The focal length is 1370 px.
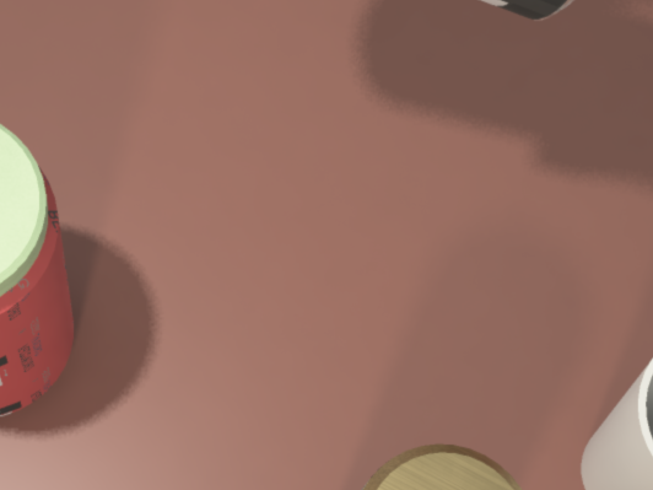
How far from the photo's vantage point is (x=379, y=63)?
2.198 ft

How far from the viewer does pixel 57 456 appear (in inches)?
22.88

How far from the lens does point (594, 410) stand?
0.619 meters

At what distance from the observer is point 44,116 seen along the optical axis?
63.7 cm

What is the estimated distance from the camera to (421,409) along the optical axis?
60.9 centimetres
